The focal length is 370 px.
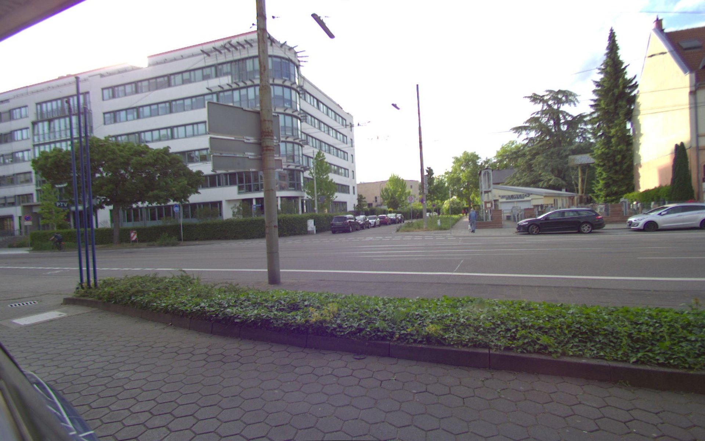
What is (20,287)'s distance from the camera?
474 inches

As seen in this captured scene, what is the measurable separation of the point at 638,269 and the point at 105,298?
1231cm

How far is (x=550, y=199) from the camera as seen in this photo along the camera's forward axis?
42729 millimetres

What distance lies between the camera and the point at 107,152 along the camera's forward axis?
1164 inches

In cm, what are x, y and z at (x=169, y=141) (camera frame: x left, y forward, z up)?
(2169, 4486, 926)

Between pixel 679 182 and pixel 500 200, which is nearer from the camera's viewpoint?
pixel 679 182

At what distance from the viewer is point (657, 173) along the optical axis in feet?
106

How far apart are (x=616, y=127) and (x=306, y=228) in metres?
33.0

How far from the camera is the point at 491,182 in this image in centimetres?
2878

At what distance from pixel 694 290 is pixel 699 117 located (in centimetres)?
2768

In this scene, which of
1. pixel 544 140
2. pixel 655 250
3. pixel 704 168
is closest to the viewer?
pixel 655 250

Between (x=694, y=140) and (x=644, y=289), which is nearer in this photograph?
(x=644, y=289)

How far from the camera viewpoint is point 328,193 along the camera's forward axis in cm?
4161

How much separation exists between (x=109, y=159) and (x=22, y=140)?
125 ft

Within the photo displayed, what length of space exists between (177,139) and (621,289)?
46851 mm

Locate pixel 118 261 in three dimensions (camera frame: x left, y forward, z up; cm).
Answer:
(1243, 1989, -222)

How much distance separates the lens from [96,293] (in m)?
7.67

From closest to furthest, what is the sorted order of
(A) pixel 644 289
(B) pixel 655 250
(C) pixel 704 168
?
(A) pixel 644 289
(B) pixel 655 250
(C) pixel 704 168

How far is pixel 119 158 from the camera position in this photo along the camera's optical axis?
3009 centimetres

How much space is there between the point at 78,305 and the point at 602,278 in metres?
11.7

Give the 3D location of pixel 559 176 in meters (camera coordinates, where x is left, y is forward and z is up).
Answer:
(-43.96, 75.77, 8.52)

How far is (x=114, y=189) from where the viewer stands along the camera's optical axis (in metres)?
30.2
